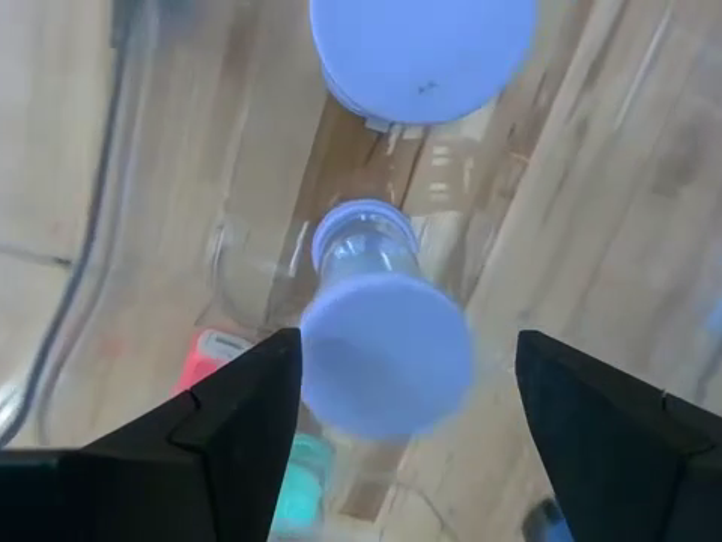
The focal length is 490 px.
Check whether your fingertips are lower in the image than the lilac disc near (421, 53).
yes
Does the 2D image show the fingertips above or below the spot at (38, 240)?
below
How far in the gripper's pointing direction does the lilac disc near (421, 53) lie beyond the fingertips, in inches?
0.3 inches
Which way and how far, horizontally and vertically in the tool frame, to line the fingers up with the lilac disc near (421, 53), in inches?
right by 0.1 inches; up by 2.5 inches
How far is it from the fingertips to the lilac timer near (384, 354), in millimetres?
9 millimetres
